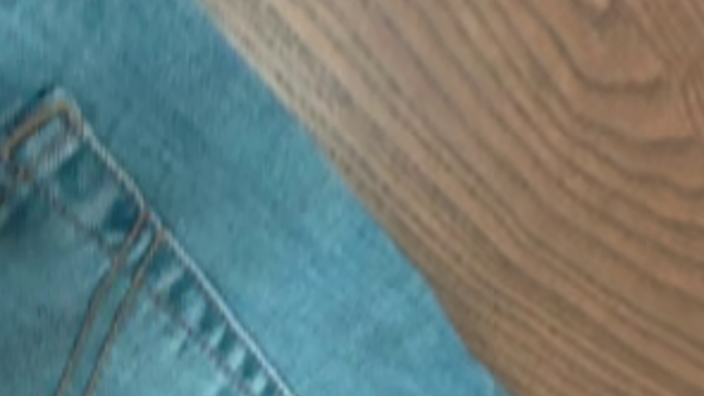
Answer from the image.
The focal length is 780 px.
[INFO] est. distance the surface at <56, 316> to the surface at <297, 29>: 3.3 in
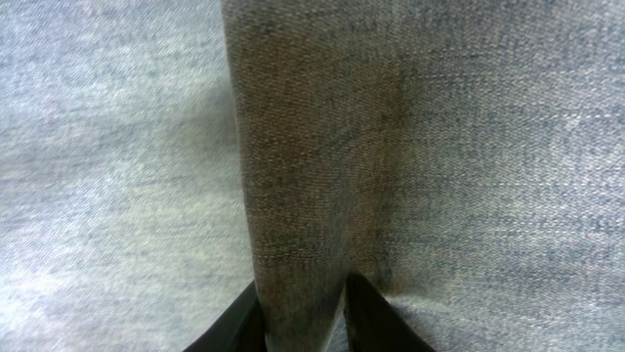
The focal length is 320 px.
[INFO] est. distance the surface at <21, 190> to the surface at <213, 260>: 3.5 in
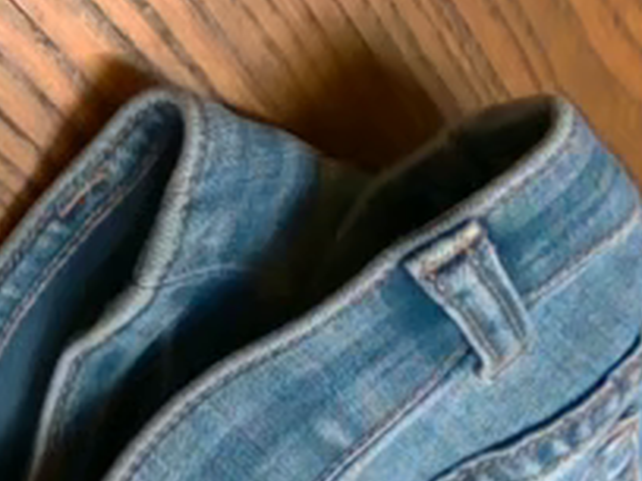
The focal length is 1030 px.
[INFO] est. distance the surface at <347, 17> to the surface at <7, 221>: 2.8 in
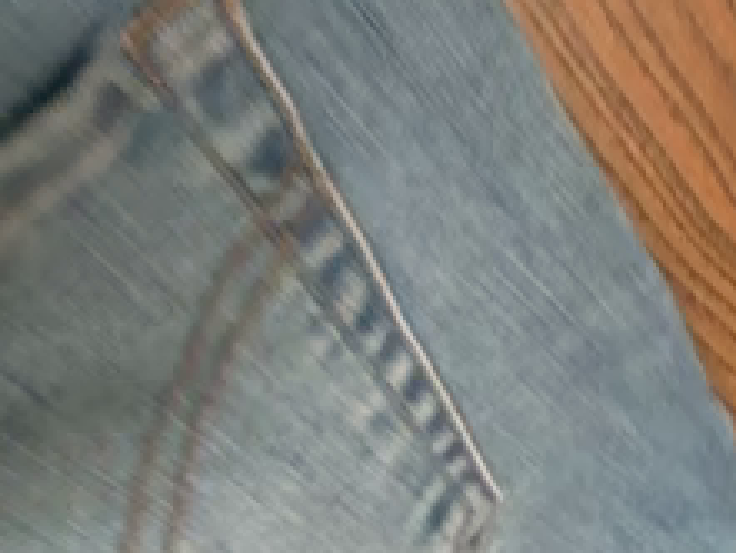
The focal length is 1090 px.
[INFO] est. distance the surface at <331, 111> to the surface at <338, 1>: 0.6 in
